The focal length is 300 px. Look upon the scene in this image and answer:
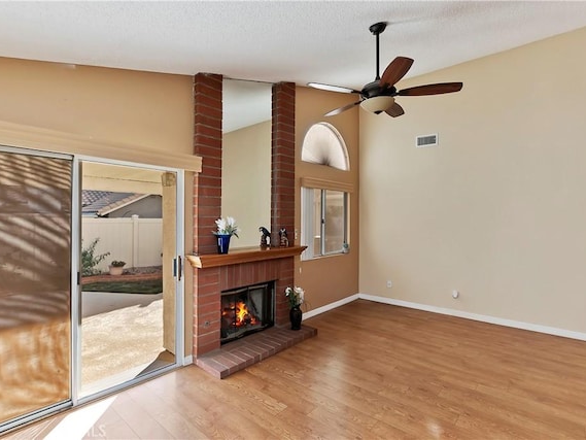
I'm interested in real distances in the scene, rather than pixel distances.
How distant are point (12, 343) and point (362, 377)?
2.75m

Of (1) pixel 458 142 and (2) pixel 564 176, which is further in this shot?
(1) pixel 458 142

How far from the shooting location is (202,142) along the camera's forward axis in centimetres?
313

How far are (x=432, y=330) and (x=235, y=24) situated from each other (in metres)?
4.05

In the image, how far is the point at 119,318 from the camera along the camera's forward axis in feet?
10.1

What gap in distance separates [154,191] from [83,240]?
77cm

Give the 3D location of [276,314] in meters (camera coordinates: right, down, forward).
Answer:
(-0.22, 1.24, 3.93)

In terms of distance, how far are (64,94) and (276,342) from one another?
3.01 m

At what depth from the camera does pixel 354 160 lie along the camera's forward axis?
5.41m

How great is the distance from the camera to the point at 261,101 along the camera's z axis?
4.35 m

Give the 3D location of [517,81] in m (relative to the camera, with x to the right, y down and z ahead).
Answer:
(2.94, -1.81, 4.02)

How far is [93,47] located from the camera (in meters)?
2.13

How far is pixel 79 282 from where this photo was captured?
2372 millimetres

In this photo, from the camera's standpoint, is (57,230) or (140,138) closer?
(57,230)

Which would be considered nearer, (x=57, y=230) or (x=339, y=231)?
(x=57, y=230)

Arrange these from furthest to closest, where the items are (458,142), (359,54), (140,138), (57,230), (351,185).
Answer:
1. (351,185)
2. (458,142)
3. (359,54)
4. (140,138)
5. (57,230)

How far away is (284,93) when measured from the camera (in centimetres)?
402

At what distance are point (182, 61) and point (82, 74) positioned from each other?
31.7 inches

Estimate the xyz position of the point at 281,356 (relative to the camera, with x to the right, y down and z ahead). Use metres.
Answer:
(-0.13, 1.45, 3.21)

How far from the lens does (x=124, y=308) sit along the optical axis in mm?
3015

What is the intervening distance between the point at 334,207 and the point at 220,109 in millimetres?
2548

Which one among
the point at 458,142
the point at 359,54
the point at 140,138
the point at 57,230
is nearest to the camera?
the point at 57,230

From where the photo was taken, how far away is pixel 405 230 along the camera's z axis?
501cm
